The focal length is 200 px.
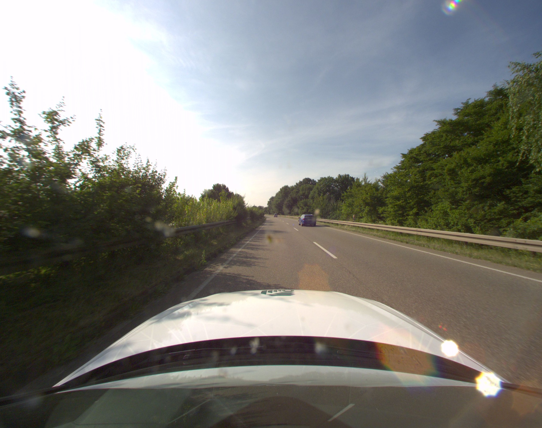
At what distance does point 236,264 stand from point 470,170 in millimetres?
12804

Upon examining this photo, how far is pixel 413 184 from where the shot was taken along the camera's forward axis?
15258 mm

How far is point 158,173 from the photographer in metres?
5.84

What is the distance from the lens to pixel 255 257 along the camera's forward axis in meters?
7.20

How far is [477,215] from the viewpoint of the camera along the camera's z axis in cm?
975

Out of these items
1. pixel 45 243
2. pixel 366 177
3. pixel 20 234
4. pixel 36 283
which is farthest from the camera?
pixel 366 177

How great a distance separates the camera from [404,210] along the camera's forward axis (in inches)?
600

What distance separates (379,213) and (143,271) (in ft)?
63.3

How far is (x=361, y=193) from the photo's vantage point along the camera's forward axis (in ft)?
74.4

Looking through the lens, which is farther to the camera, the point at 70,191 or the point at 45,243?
the point at 70,191

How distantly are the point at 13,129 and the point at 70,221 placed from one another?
1666 mm

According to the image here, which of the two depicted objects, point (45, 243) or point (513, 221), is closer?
point (45, 243)

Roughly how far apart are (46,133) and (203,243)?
6.16 metres

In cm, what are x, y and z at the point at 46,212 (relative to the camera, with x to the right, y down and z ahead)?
(-338, -1, 300)

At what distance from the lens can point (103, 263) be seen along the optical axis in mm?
4065

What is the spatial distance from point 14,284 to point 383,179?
82.8ft

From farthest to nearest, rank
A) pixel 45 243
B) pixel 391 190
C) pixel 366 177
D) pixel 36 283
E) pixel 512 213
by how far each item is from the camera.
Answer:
pixel 366 177
pixel 391 190
pixel 512 213
pixel 36 283
pixel 45 243

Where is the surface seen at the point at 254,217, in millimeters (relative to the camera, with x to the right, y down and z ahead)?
(-3253, 735, 33066)

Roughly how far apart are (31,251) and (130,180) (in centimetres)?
247

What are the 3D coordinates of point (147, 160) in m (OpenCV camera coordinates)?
(-3.39, -1.39, 5.41)

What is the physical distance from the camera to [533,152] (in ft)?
21.5

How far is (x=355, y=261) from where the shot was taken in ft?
20.5

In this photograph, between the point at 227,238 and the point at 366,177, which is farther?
the point at 366,177
